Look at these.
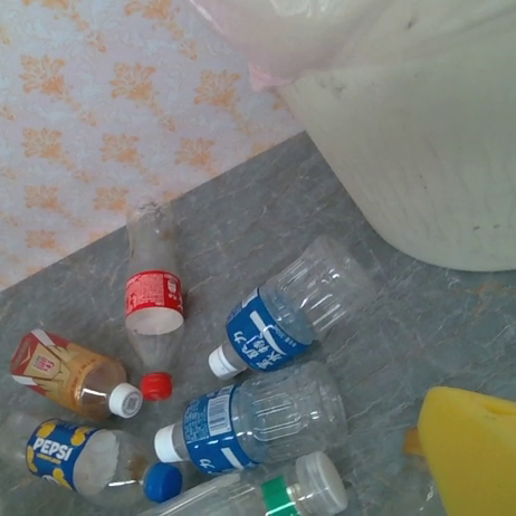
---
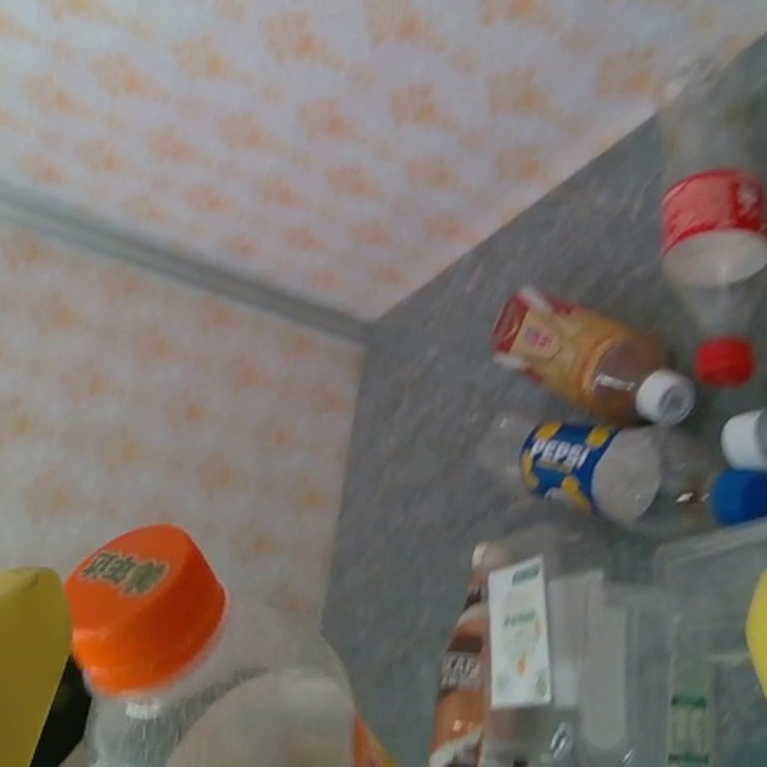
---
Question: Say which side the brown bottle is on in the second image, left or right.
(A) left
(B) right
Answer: B

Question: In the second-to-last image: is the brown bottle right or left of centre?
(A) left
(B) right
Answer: A

